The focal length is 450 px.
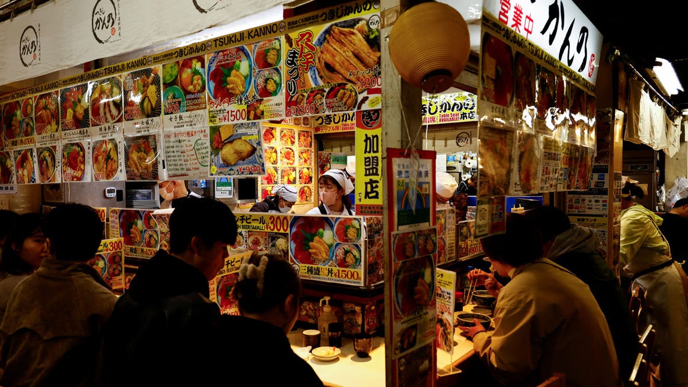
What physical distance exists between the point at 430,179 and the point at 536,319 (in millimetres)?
1039

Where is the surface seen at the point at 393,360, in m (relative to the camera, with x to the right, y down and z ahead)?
(0.22, 0.75, 2.03)

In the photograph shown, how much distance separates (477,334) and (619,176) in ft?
10.9

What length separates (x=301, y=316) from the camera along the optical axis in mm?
3625

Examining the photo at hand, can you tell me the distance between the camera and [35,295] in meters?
2.17

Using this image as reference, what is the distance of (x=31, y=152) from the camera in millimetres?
4762

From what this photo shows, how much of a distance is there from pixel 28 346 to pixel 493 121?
8.51ft

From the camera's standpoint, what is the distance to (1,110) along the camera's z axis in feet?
16.5

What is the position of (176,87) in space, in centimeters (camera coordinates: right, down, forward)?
(-129, -82, 349)

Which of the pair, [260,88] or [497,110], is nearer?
[497,110]

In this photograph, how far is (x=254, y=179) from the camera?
26.9 feet

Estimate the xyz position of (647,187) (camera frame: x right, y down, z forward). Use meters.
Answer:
(6.25, -0.13, 9.32)

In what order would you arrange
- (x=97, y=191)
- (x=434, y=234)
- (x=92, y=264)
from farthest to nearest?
(x=97, y=191)
(x=92, y=264)
(x=434, y=234)

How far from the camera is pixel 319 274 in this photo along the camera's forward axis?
134 inches

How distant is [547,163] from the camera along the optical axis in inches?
131

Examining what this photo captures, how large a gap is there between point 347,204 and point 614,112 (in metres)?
3.18

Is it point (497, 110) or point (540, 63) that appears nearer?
point (497, 110)

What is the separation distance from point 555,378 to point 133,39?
326 cm

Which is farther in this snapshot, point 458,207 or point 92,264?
point 458,207

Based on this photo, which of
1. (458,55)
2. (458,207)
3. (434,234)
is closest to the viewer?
(458,55)

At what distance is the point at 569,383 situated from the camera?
257 cm

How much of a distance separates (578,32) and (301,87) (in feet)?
8.30

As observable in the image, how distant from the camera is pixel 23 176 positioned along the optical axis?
16.1 feet
